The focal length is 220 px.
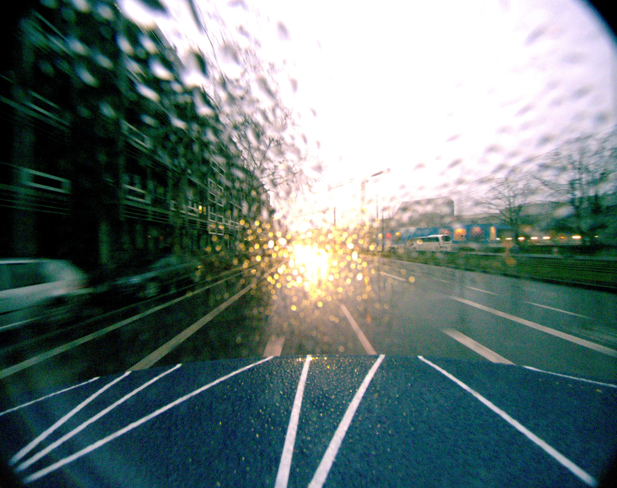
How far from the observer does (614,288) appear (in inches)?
261

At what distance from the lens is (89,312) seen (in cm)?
589

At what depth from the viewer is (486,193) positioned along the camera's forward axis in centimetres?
3591

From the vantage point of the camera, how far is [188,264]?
9236mm

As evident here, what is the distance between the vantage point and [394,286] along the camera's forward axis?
8273 mm

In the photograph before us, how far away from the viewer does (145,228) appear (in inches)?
669

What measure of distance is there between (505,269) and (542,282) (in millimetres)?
4278

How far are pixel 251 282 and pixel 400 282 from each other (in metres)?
6.75

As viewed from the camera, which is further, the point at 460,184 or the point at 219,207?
the point at 219,207

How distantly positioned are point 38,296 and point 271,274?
30.8ft

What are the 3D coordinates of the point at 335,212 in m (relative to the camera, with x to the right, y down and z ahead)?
(6.21, -8.17, 51.67)

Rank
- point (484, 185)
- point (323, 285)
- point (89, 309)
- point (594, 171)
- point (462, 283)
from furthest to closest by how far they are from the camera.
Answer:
point (484, 185), point (594, 171), point (462, 283), point (323, 285), point (89, 309)

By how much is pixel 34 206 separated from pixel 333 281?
1564cm

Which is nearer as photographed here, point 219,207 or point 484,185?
point 219,207

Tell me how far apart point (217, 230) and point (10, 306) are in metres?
25.7

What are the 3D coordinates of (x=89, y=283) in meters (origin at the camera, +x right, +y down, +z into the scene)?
(-6.17, 1.04, 6.06)

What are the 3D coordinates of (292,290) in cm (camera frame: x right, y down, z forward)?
(-63, 165, 808)

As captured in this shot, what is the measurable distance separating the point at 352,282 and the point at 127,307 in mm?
7709

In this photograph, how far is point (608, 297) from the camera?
19.6 feet

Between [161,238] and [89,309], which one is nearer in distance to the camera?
[89,309]

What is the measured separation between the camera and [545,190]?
32729 mm

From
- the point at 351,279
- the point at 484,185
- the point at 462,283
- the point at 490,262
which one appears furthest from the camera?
the point at 484,185

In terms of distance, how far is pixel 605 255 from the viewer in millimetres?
24474
